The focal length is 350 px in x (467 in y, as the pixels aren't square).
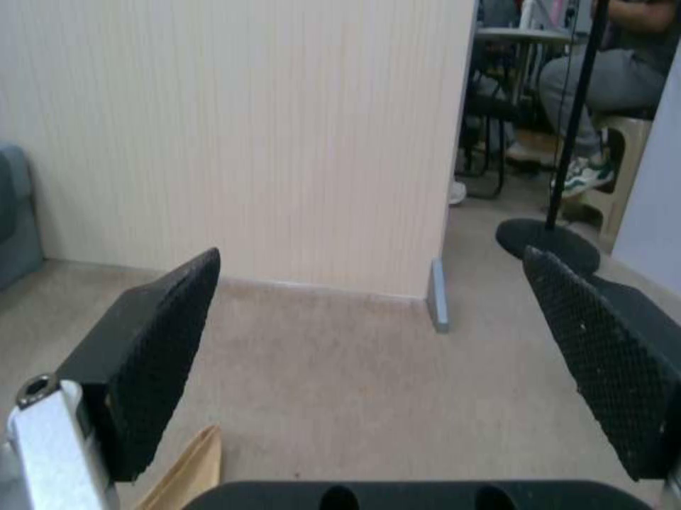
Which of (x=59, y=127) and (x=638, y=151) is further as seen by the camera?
(x=638, y=151)

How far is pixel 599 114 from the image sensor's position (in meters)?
1.620

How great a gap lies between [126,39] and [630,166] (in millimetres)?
1938

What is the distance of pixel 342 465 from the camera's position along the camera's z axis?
0.620 m

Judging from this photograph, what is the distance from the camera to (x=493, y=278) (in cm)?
125.1

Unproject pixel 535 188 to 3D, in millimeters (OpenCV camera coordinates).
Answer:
(1288, -330, 2258)

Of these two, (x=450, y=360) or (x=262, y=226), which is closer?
(x=450, y=360)

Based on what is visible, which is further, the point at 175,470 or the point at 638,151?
the point at 638,151

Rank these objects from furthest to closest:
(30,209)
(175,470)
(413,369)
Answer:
(30,209) > (413,369) > (175,470)

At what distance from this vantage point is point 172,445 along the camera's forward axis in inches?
24.56

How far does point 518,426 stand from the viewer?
0.719 m

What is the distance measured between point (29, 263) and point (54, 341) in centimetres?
34.3

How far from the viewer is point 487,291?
1163 mm

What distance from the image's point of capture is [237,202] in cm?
100.8

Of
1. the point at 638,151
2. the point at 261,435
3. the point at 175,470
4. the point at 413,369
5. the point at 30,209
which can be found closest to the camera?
the point at 175,470

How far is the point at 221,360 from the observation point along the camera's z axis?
80.7 cm

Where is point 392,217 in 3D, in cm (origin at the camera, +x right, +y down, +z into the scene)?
(15.2, -8.3, 100.2)

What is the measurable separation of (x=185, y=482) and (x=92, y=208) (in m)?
0.793

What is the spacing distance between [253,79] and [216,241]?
381 mm

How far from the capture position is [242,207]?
1014 millimetres

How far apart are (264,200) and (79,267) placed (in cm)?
61.9

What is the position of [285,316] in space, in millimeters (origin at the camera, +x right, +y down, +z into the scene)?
(-152, 127, 958)

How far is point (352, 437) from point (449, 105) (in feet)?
2.143
